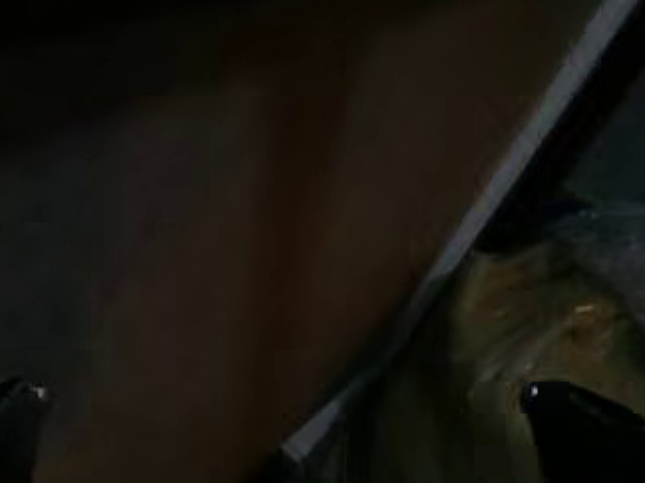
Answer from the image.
Along the viewing direction, how far away is the spot at pixel <427, 420>, in cm?
Answer: 85.8 cm.
Along the viewing direction, how far away is the spot at pixel <572, 324>, in cm?
Answer: 81.2 cm.
Along the viewing direction, how far away is the spot at pixel <472, 253>, in cm?
Answer: 89.7 cm.
Along the viewing direction, how far away is the spot at pixel <367, 476>, in cm?
Answer: 89.6 cm.
